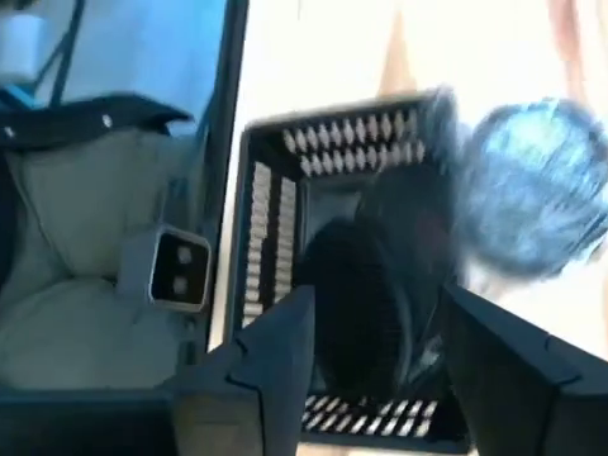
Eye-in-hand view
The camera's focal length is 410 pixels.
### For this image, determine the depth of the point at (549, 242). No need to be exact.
about 19 cm

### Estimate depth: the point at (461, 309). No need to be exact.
about 9 cm

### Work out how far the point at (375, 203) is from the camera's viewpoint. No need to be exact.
about 21 cm

